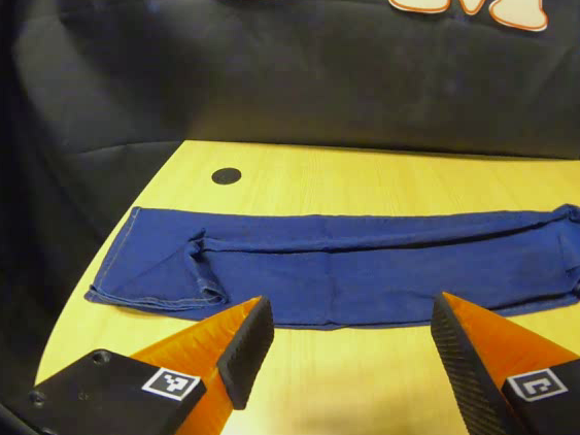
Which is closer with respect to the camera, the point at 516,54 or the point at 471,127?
the point at 516,54

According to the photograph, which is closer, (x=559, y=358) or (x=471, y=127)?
(x=559, y=358)

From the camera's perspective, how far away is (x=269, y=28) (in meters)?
0.46

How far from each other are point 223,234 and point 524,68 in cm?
62.2

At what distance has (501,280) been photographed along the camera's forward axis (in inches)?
13.55

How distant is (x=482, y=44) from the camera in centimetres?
42.1

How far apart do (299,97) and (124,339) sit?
1.654ft

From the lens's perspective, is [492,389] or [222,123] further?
[222,123]

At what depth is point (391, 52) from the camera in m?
0.46

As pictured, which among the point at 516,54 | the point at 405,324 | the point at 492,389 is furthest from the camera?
the point at 516,54

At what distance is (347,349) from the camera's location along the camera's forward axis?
0.31 m

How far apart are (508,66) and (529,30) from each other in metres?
0.10

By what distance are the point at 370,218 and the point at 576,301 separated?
0.33m

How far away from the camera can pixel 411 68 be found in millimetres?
475

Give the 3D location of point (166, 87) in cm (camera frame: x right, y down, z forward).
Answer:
(-25.0, -26.7, 55.8)

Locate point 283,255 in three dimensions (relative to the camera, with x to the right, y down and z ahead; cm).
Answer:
(-0.9, 5.4, 41.5)

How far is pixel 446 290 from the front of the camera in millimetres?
346

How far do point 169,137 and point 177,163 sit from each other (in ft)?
0.26

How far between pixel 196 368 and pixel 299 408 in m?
0.23

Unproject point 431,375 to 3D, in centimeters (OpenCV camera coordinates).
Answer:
(12.8, 18.7, 27.5)

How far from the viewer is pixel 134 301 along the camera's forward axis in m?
0.34

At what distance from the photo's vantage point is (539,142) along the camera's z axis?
54.9 centimetres

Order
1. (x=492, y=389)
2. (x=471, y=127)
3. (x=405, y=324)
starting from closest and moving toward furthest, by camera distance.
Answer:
1. (x=492, y=389)
2. (x=405, y=324)
3. (x=471, y=127)
